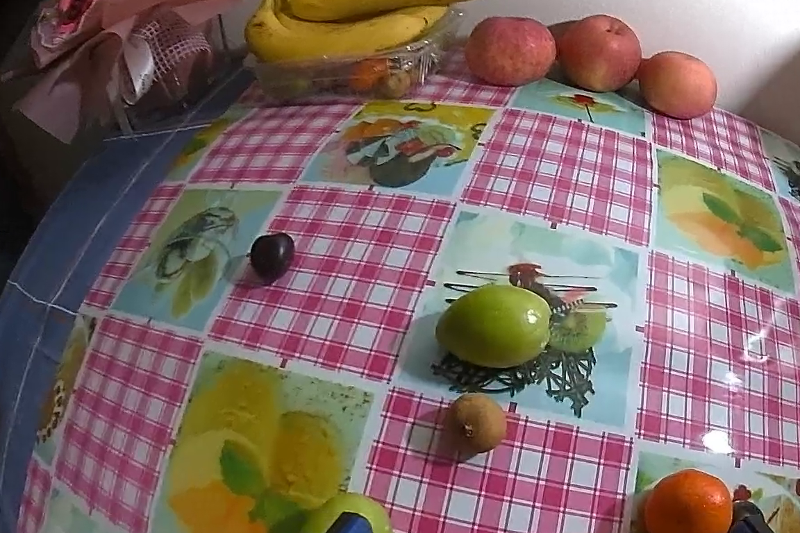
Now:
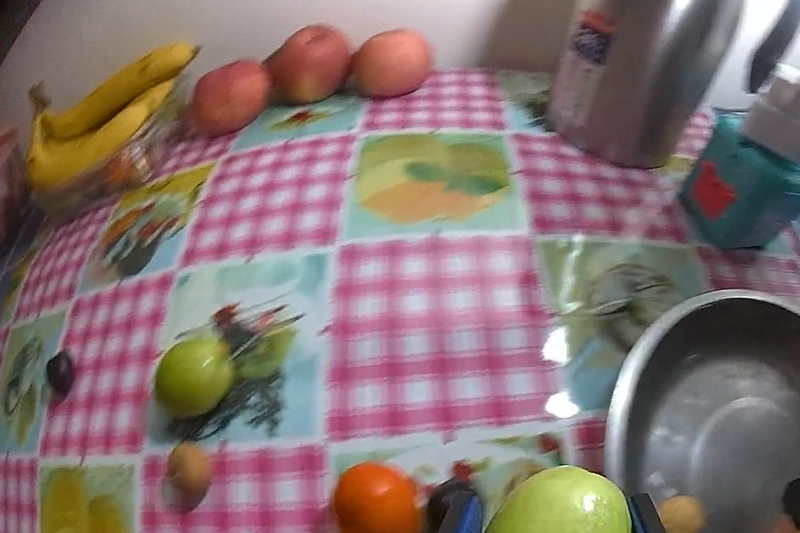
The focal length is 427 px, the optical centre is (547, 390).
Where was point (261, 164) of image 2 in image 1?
[553, 133]
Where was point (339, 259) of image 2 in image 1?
[651, 264]
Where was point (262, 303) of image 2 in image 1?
[569, 276]
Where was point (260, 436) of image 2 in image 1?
[563, 410]
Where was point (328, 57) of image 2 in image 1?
[625, 55]
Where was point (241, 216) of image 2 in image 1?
[539, 178]
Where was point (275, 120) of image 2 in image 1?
[555, 93]
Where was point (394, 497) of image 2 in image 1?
[724, 507]
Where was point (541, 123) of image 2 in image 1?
[797, 194]
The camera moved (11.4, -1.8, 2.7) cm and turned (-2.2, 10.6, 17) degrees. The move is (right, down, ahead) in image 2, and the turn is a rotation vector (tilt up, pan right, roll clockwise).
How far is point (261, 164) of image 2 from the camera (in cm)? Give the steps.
In image 1: (553, 133)
Lens distortion: too large to triangulate
Depth ≈ 23.8 cm
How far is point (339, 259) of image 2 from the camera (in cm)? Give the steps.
In image 1: (651, 264)
Lens distortion: too large to triangulate
Depth ≈ 22.3 cm
